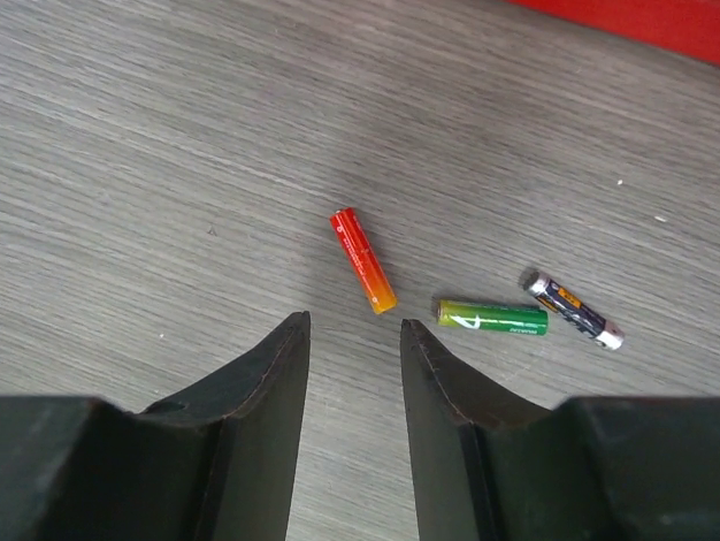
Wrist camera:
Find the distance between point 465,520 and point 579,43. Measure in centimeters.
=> About 17.1 centimeters
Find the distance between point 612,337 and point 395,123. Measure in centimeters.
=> About 11.8 centimeters
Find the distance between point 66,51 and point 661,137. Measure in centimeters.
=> About 23.7 centimeters
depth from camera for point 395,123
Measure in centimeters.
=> About 17.5 centimeters
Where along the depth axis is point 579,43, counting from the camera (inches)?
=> About 6.5 inches
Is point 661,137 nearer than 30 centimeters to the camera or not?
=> Yes
